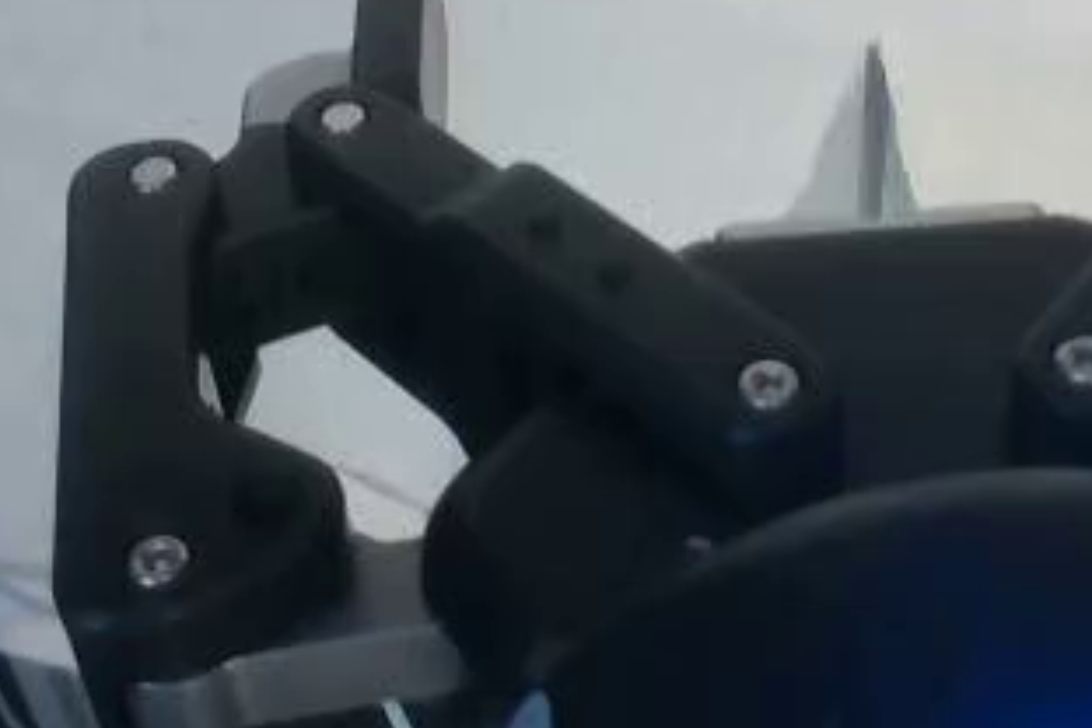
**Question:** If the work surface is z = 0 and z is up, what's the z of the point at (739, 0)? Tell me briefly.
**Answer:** Measured up from the work surface, the point at (739, 0) is at 0.000 meters.

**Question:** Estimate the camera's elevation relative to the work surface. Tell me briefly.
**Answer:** The camera is 0.526 meters above the work surface.

